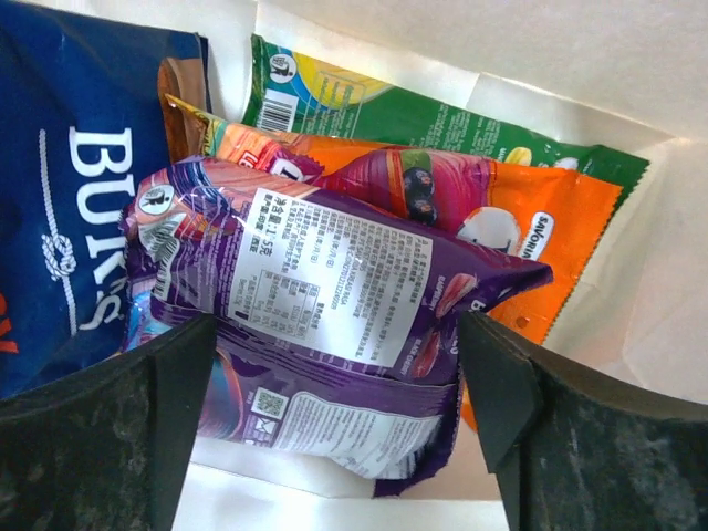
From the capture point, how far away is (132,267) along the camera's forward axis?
0.150 metres

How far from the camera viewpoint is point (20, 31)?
114 millimetres

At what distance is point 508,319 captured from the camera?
192 millimetres

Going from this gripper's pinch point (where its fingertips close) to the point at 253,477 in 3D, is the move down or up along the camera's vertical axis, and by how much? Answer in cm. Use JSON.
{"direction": "down", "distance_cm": 8.2}

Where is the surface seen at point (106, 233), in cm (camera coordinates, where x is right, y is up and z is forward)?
(-8.4, 1.1, 14.5)

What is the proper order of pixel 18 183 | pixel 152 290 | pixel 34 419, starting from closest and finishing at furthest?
pixel 34 419 < pixel 18 183 < pixel 152 290

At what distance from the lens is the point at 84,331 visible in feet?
0.498

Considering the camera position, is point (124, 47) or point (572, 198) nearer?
point (124, 47)

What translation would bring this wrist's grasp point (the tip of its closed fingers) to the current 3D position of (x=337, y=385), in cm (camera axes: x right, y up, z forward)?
(0.0, -2.3, 0.2)

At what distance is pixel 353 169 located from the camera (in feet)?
0.517

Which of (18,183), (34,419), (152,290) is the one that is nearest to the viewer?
(34,419)

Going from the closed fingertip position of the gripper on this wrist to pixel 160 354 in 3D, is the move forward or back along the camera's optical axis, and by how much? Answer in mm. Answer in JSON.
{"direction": "back", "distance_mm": 43}

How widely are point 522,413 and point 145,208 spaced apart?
127mm

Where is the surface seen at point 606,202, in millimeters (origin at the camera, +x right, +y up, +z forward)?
(103, 26, 177)

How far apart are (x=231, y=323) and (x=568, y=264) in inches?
5.43

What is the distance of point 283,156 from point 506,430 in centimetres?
11.2

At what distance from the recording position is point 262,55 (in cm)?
17.5

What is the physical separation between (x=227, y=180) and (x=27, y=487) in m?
0.100

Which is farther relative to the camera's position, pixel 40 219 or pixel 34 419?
pixel 40 219

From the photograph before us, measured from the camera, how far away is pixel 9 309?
0.416ft

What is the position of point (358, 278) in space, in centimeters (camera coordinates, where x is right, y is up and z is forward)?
(0.1, -0.3, 14.1)

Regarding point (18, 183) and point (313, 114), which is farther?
point (313, 114)

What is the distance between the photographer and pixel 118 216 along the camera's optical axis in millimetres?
147

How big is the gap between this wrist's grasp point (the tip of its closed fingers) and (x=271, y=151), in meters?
0.064

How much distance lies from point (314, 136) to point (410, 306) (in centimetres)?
7.1

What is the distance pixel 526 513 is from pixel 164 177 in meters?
0.141

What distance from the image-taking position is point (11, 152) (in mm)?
117
